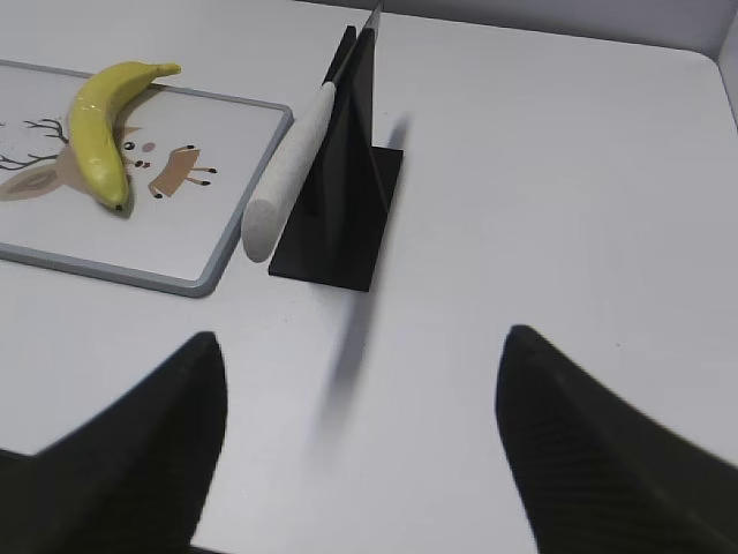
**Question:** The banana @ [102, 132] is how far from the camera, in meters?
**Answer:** 0.464

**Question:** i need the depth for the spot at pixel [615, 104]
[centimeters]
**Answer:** 55.8

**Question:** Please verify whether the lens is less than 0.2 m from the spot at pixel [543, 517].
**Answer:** Yes

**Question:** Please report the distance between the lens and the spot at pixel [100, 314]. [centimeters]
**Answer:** 40.0

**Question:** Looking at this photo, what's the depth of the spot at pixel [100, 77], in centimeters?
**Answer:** 50.6

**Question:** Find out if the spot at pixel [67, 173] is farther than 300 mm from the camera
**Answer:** Yes

